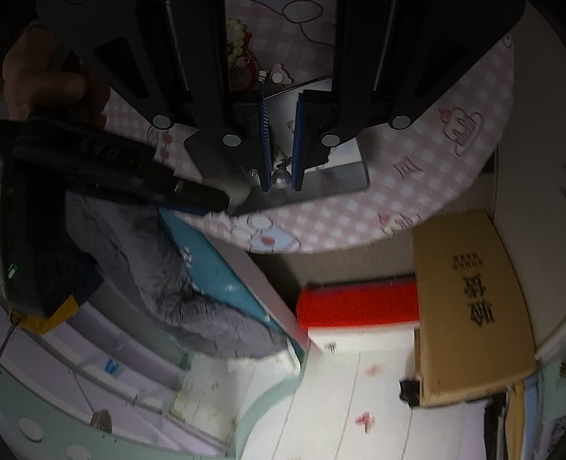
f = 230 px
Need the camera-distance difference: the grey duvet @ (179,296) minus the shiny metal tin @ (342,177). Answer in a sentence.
Behind the shiny metal tin @ (342,177), at a greater camera distance, sits the grey duvet @ (179,296), by 878 millimetres.
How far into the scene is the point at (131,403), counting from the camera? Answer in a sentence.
The distance between the lens and the point at (131,403) is 1156 millimetres.
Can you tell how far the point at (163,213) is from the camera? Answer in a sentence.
The distance from the camera to the point at (163,213) is 809 millimetres.
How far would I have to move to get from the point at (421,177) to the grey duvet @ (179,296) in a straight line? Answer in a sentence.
The point at (421,177) and the grey duvet @ (179,296) are 1151 millimetres apart.
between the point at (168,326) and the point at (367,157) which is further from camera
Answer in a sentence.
Ranking the point at (168,326) and the point at (367,157) by depth, the farther comes out as the point at (168,326).
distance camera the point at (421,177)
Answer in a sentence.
The distance between the camera and the point at (421,177) comes out to 211 millimetres.
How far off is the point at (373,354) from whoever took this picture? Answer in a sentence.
The distance from the camera to the point at (373,354) is 1248 millimetres.
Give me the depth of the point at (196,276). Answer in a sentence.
The distance between the lens and the point at (196,276) is 1070 millimetres.
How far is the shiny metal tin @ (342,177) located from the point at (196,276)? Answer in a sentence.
The segment joining the shiny metal tin @ (342,177) and the point at (196,276) has a length of 1051 millimetres.
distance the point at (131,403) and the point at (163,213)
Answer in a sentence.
The point at (131,403) and the point at (163,213) sit about 1733 millimetres from each other.
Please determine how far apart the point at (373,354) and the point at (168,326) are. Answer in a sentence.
The segment joining the point at (373,354) and the point at (168,326) has a length of 1378 millimetres.
